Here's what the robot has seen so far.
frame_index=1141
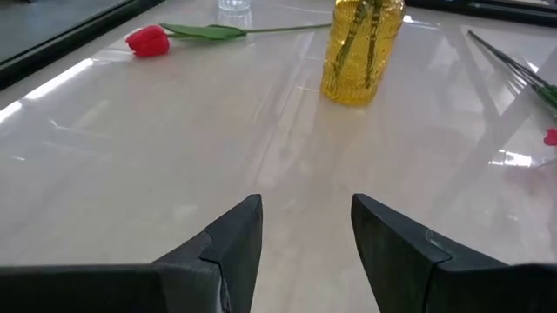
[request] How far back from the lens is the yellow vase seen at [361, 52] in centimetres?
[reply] 26.3 cm
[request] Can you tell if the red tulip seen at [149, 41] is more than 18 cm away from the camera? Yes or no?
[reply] yes
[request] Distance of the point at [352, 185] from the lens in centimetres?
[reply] 22.9 cm
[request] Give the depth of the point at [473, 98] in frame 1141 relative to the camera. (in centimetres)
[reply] 33.3 cm
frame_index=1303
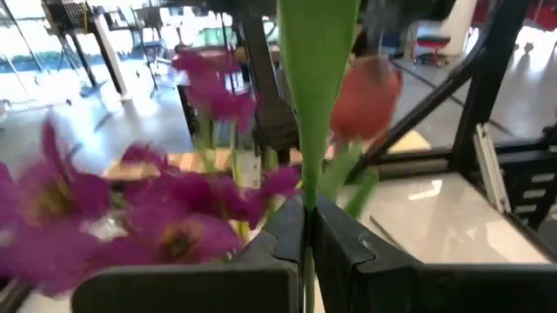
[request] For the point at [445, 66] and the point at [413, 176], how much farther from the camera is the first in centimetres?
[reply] 352.7 cm
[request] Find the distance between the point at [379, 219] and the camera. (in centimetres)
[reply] 47.7 cm
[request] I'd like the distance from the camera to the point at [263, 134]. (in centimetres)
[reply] 46.7 cm
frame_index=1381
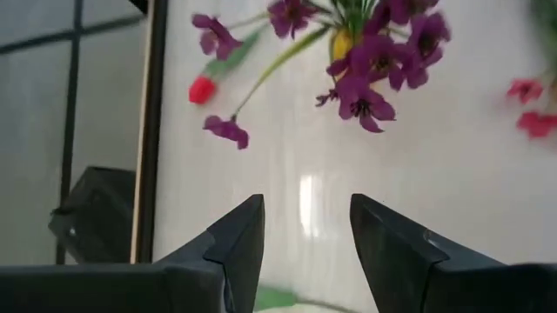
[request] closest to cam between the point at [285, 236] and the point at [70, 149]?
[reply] the point at [285, 236]
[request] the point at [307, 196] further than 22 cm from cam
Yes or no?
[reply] yes
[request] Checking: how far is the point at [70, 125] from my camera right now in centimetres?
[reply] 172.2 cm
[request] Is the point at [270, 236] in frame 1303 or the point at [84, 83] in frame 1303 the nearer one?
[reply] the point at [270, 236] in frame 1303
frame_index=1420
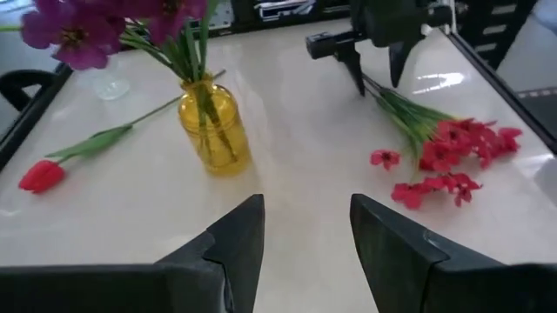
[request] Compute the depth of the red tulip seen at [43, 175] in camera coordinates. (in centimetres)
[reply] 36.3 cm
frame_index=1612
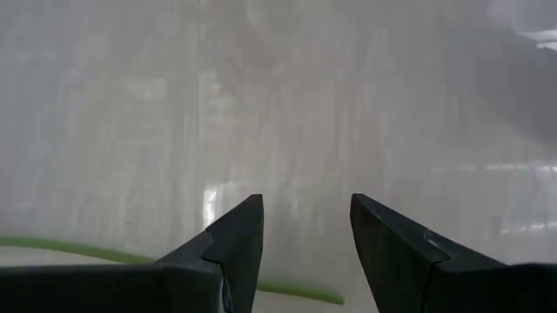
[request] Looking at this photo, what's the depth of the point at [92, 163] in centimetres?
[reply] 15.5 cm
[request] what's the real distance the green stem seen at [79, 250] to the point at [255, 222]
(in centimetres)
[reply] 11.7 cm
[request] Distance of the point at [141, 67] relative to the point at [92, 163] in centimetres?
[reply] 6.3 cm
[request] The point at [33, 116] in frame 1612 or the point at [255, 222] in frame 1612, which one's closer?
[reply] the point at [255, 222] in frame 1612
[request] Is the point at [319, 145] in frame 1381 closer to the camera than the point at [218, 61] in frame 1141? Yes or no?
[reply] no
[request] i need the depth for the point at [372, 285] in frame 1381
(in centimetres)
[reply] 8.6 cm
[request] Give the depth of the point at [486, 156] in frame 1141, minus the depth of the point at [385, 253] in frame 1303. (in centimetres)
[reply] 20.2 cm
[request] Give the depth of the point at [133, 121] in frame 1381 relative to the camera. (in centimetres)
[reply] 158.5 cm
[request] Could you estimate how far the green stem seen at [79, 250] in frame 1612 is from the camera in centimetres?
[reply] 14.5 cm
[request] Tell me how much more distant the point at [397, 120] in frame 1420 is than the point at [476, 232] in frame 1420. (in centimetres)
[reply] 8.4 cm
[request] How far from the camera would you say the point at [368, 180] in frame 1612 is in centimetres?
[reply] 15.9 cm
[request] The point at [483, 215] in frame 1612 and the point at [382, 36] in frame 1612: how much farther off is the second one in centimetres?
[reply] 2.4 cm
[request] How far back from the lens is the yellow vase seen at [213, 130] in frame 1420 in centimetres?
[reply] 30.3 cm
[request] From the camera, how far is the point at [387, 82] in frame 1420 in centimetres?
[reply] 44.6 cm
